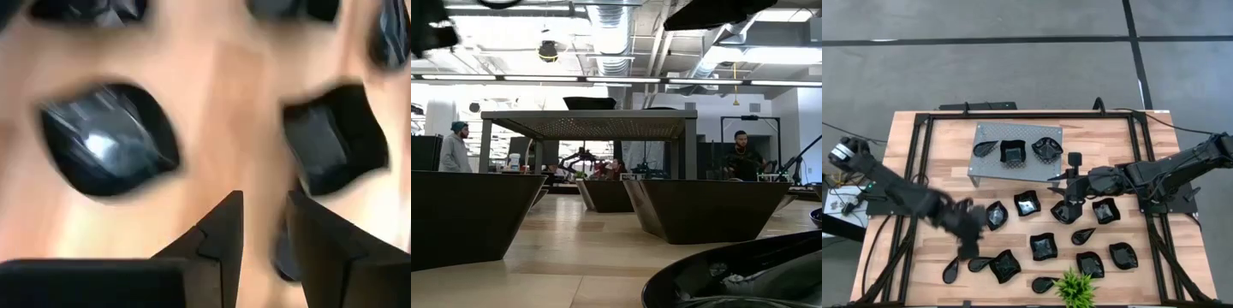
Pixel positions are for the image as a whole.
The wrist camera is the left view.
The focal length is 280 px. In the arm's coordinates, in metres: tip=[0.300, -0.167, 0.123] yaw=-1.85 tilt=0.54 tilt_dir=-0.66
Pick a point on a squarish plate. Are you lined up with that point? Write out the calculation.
Squarish plate: pixel (335, 136)
Spot straight below the gripper: (221, 201)
Gap right in the image ≈ 0.094 m
Gap up in the image ≈ 0.055 m
Image right, in the arm's axes = (cos(yaw), sin(yaw)) = (cos(-1.85), sin(-1.85)) = (-0.276, -0.961)
Image up, in the arm's axes = (-sin(yaw), cos(yaw)) = (0.961, -0.276)
Move = gap right · image right + gap up · image up = 0.094 · (-0.276, -0.961) + 0.055 · (0.961, -0.276) = (0.027, -0.106) m
New position = tip + move = (0.300, -0.167) + (0.027, -0.106) = (0.327, -0.273) m
Length of the move = √(0.027² + (-0.106)²) = 0.109 m
Lined up (within 0.02 m)? 0.109 ≥ 0.02, so no
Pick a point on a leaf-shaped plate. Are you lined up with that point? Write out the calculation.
Leaf-shaped plate: pixel (106, 140)
Spot straight below the gripper: (221, 201)
Gap right in the image ≈ -0.086 m
Gap up in the image ≈ 0.044 m
Image right, in the arm's axes = (cos(yaw), sin(yaw)) = (cos(-1.85), sin(-1.85)) = (-0.276, -0.961)
Image up, in the arm's axes = (-sin(yaw), cos(yaw)) = (0.961, -0.276)
Move = gap right · image right + gap up · image up = -0.086 · (-0.276, -0.961) + 0.044 · (0.961, -0.276) = (0.066, 0.071) m
New position = tip + move = (0.300, -0.167) + (0.066, 0.071) = (0.366, -0.096) m
Length of the move = √(0.066² + 0.071²) = 0.097 m
Lined up (within 0.02 m)? 0.097 ≥ 0.02, so no
